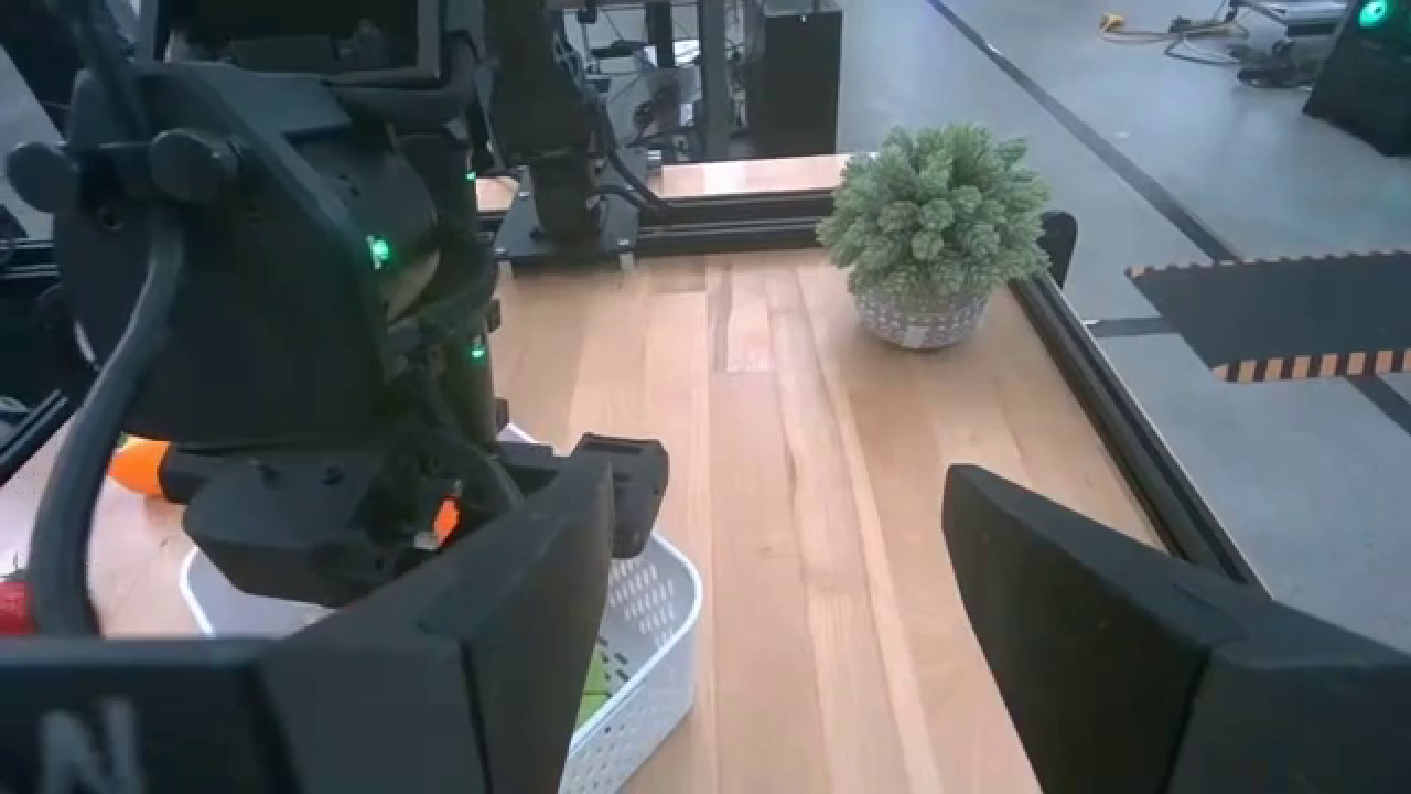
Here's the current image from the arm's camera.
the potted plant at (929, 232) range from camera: 43.8 centimeters
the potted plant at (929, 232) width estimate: 13.5 centimeters
